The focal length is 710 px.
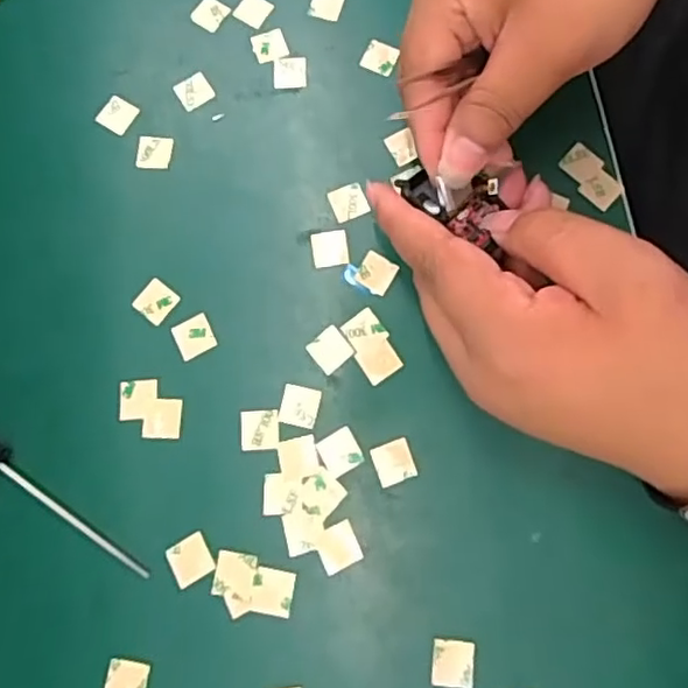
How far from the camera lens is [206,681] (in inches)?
12.03

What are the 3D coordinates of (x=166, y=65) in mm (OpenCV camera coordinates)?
(-86, -135, 320)

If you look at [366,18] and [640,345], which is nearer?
[640,345]

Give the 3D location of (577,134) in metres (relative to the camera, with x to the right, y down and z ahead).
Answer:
(0.107, -0.098, 0.310)

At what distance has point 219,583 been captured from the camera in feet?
1.005

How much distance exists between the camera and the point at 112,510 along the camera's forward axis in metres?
0.309

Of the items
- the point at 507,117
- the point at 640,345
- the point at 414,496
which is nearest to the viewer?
the point at 640,345

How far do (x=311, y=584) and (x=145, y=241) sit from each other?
0.156 metres

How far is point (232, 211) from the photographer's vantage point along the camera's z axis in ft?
1.032

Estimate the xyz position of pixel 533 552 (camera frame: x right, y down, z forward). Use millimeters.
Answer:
(74, 75, 302)

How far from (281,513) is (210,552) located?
0.101ft

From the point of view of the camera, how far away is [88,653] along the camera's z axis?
307mm

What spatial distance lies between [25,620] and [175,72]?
0.234m

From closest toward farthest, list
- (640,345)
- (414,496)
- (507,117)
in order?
(640,345)
(507,117)
(414,496)

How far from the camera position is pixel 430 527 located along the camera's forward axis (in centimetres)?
30.4

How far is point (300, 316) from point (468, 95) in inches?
4.68

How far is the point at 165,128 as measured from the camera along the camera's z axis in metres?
0.320

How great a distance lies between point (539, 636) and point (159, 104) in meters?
0.274

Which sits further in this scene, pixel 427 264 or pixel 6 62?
pixel 6 62

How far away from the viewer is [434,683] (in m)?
0.301

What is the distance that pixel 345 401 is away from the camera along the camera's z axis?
1.012 ft

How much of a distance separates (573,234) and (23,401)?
0.751 feet
